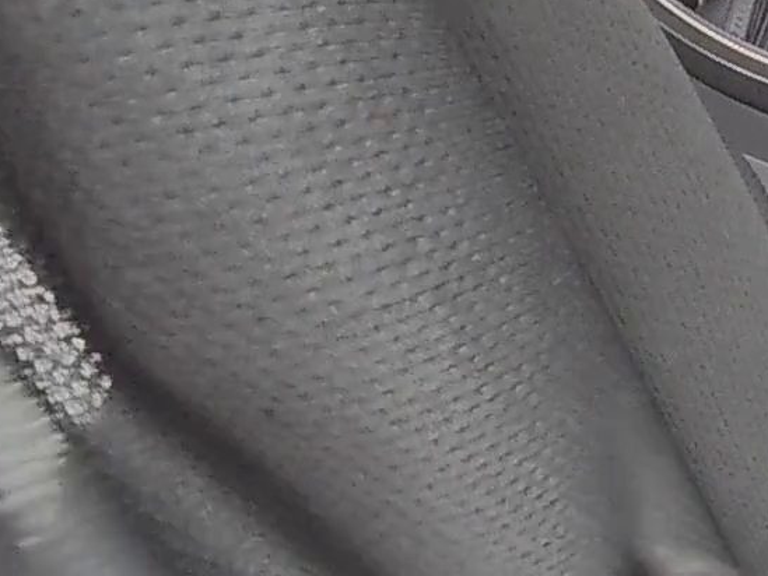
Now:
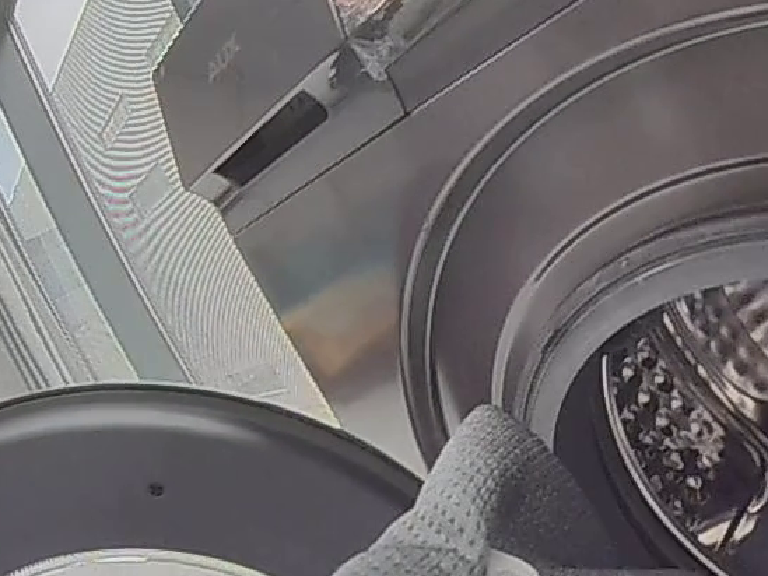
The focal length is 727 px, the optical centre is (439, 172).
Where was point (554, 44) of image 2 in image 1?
out of view
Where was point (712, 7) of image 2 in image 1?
out of view
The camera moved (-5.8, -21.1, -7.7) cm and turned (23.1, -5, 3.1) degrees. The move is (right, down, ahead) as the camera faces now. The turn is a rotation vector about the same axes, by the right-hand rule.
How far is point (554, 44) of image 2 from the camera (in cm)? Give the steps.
Same point in image 1: out of view, so can't triangulate
Depth by eye ≈ 24.7 cm
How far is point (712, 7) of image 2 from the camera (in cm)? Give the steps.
Same point in image 1: out of view, so can't triangulate
Depth by eye ≈ 20.7 cm
